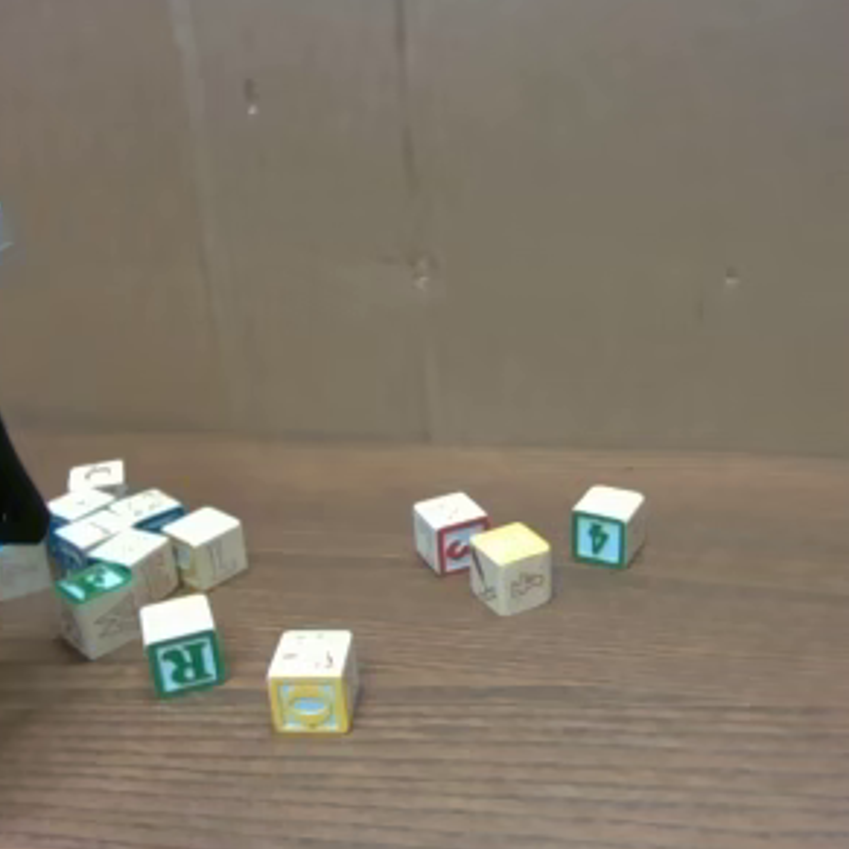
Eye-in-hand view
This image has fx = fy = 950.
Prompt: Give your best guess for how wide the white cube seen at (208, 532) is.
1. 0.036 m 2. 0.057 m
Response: 1

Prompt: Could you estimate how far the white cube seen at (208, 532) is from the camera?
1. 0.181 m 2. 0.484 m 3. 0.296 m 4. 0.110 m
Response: 2

